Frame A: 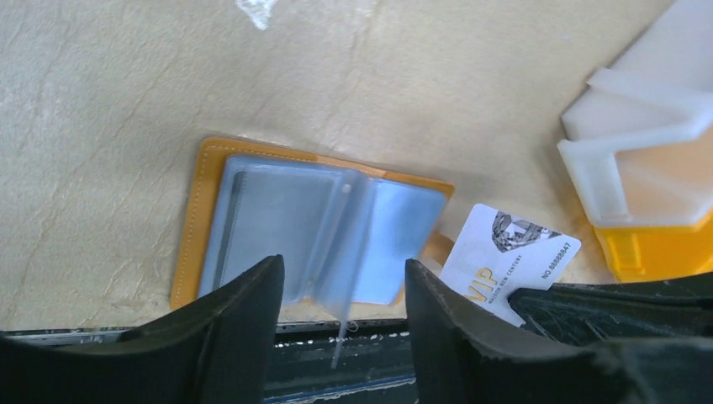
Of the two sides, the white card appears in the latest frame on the right.
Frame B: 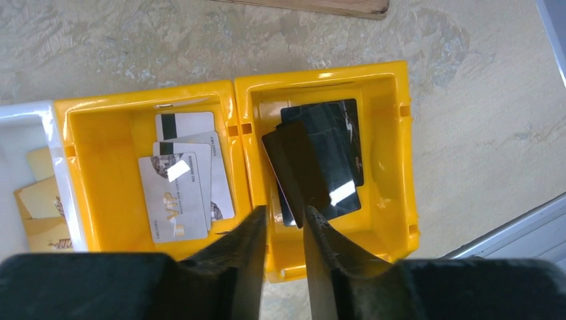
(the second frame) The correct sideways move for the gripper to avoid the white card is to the right.
